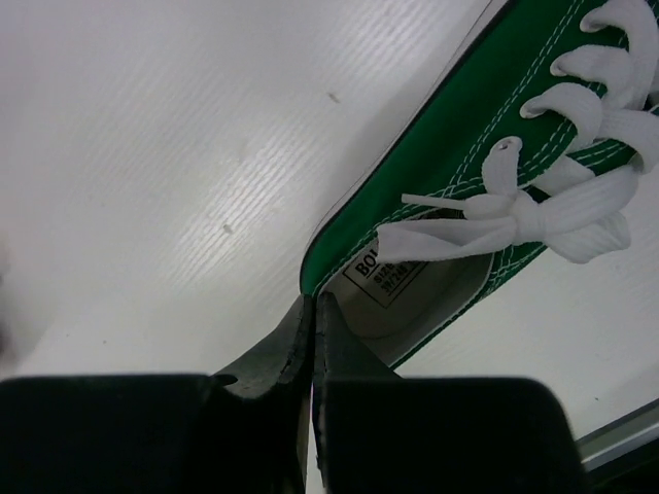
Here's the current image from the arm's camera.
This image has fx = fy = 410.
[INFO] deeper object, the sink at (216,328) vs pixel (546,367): not in the image
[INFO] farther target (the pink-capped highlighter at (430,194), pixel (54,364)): not visible
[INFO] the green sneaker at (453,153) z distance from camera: 160 mm
